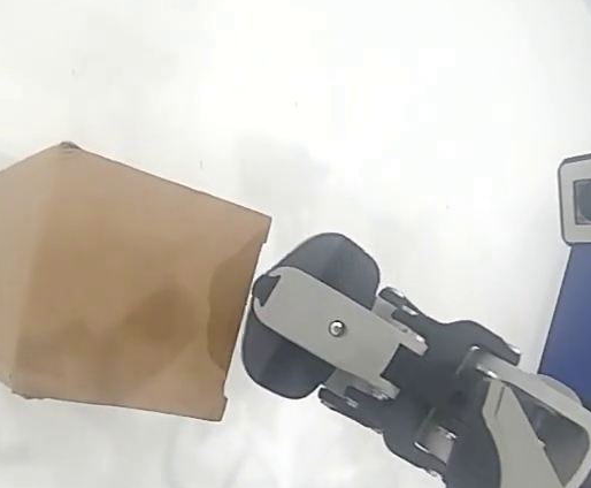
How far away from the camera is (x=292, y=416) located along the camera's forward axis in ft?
1.156

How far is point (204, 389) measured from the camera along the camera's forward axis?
194 mm

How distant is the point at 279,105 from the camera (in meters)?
0.338

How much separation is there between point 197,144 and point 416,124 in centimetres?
19.0

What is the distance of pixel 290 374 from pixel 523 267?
1.357ft

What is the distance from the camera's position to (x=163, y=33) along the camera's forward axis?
0.285 m

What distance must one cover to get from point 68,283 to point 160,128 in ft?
0.452

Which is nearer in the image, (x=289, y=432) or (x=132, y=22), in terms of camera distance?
(x=132, y=22)

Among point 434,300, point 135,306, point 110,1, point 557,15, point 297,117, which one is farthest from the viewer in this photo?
point 557,15

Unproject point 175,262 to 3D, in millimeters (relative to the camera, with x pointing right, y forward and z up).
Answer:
(-41, 187, -6)

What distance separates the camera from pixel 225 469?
0.315 metres

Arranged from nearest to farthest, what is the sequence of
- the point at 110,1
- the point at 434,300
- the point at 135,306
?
the point at 135,306
the point at 110,1
the point at 434,300

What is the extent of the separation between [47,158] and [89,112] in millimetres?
94

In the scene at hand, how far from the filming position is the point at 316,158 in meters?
0.360

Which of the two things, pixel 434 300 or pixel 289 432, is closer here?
pixel 289 432

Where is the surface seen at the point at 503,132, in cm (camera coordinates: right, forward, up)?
(17.1, 51.2, 8.9)

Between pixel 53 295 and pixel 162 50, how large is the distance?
164mm

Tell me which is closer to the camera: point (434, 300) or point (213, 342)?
point (213, 342)

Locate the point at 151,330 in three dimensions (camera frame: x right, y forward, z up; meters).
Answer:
(-0.048, 0.181, -0.028)

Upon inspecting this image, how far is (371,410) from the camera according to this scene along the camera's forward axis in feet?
0.581

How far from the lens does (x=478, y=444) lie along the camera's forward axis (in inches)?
4.25

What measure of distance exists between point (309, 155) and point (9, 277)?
0.219m

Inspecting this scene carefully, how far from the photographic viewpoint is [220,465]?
311 mm
